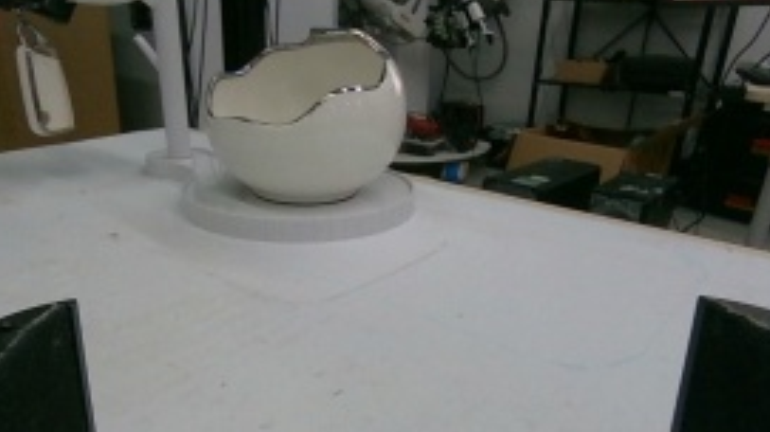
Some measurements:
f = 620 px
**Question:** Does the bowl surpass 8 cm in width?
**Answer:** Yes

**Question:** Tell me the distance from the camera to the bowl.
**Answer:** 36.9 cm

